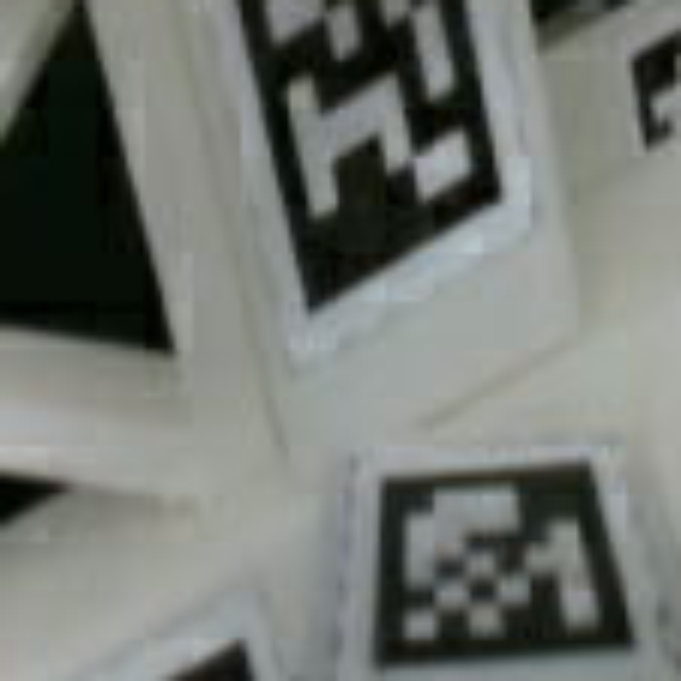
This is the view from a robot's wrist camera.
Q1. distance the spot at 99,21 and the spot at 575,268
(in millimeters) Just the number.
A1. 53

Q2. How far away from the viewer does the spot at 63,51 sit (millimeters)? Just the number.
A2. 188

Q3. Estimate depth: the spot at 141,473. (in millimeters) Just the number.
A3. 110

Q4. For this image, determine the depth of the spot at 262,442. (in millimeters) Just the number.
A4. 106

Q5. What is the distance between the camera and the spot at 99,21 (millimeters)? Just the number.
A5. 100

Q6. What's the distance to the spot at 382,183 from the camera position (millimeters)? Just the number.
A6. 94

